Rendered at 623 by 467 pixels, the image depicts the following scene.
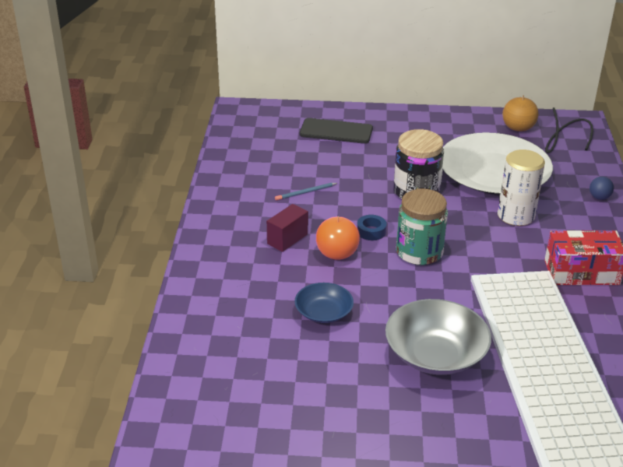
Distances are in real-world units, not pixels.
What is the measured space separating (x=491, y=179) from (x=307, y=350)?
57.5 centimetres

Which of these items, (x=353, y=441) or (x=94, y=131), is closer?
(x=353, y=441)

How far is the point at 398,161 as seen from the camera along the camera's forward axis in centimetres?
169.7

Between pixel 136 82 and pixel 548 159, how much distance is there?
263.7 cm

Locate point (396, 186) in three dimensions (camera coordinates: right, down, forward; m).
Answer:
(0.155, -0.085, 1.728)

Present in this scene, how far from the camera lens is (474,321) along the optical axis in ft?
4.666

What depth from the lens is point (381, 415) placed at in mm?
1315

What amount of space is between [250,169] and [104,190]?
5.700 feet

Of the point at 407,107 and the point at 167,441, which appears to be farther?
the point at 407,107

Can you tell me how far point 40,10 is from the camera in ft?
8.103

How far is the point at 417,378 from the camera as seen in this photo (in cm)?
137.2

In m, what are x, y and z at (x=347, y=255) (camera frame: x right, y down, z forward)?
(0.060, 0.037, 1.570)

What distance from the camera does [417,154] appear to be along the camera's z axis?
1.664m

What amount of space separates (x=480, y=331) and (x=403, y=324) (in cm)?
11.4

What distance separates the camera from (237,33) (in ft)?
6.823

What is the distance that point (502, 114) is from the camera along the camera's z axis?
1931mm

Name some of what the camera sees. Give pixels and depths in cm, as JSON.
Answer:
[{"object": "box", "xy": [585, 257], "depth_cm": 151.0}]
